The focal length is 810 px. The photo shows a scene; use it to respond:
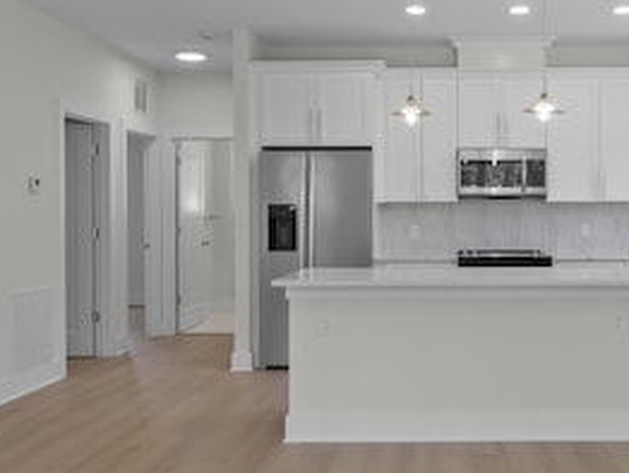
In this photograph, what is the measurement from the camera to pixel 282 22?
6305 mm

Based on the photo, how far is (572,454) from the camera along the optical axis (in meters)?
4.03

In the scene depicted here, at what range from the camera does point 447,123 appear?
21.6ft

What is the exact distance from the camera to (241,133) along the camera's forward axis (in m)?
6.64

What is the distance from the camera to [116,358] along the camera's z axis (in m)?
7.44

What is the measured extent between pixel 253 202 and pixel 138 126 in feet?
6.34

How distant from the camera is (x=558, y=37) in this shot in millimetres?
6473

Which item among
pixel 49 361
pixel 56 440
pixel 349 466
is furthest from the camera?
pixel 49 361

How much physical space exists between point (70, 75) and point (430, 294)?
3680 mm

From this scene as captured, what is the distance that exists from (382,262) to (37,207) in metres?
2.65

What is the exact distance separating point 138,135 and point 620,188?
4.62m

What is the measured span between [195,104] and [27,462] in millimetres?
4826

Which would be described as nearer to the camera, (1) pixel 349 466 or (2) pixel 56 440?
(1) pixel 349 466

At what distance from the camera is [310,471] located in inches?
157

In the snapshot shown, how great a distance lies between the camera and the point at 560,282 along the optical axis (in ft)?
13.5

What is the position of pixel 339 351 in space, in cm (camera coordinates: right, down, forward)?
(15, 63, 453)

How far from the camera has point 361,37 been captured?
670cm

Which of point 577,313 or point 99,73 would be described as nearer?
point 577,313

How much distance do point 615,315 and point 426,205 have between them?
9.37 ft

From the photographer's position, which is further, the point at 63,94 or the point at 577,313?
the point at 63,94

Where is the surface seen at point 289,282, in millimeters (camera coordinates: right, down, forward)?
(-117, 243, 4435)

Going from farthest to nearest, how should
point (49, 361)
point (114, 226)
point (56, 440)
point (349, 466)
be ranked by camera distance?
point (114, 226) > point (49, 361) > point (56, 440) > point (349, 466)

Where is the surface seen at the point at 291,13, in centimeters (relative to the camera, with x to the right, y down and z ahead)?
(-14, -163, 600)
